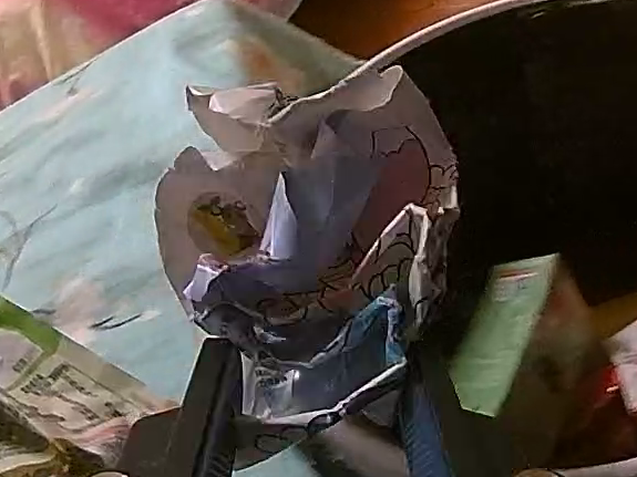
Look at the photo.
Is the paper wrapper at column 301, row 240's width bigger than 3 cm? Yep
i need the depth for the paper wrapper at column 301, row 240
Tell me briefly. Somewhere near 11.6 cm.
